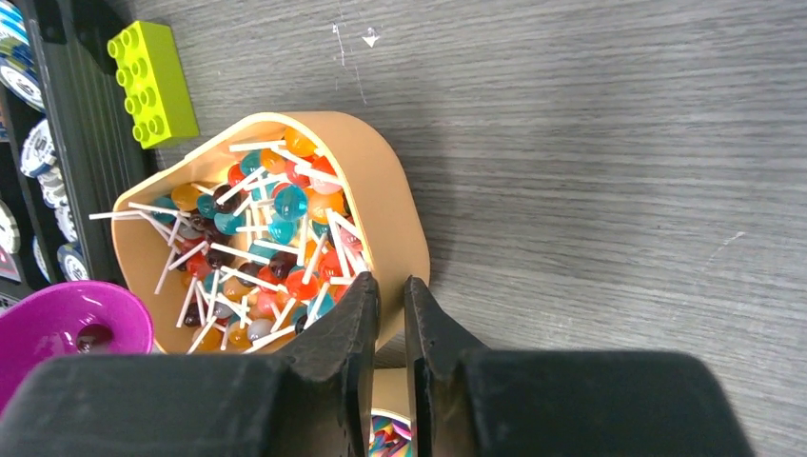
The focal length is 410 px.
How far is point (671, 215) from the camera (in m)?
0.14
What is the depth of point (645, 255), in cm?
14.2
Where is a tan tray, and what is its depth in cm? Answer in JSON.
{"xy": [363, 157], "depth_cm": 14.4}
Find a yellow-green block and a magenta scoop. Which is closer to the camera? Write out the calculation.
Yellow-green block: at (149, 76), depth: about 22.6 cm
Magenta scoop: at (82, 318), depth: about 19.5 cm
Comparison: 19.5 < 22.6
Answer: magenta scoop
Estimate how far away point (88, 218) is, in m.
0.24
